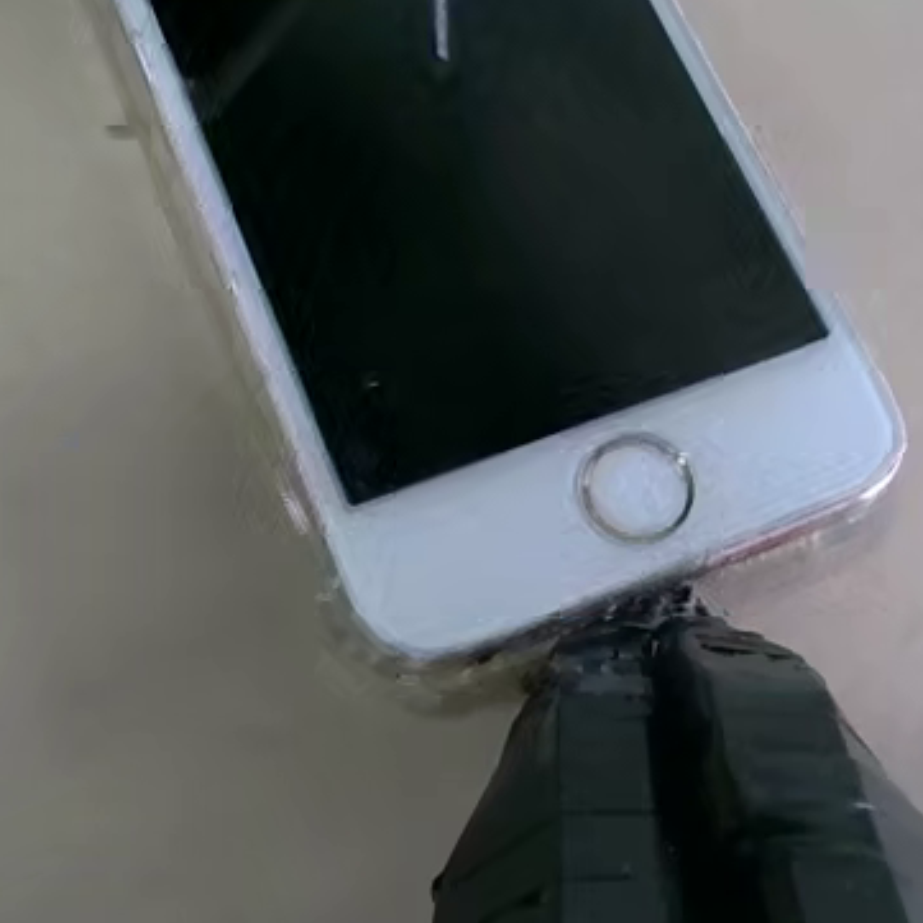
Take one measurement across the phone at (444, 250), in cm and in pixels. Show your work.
Real size: about 5.8 cm
Edge pixels: (241, 336), (741, 127)
Apparent size = sqrt((741 - 241)^2 + (336 - 127)^2) = 542 px
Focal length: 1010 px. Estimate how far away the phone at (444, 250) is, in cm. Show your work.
Distance = focal length * real size / apparent size = 1010 * 5.8 / 542 = 10.8 cm
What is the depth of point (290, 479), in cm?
9.8
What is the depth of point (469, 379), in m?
0.10
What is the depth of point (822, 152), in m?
0.13
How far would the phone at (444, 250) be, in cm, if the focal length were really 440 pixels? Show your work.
Distance = focal length * real size / apparent size = 440 * 5.8 / 542 = 4.7 cm
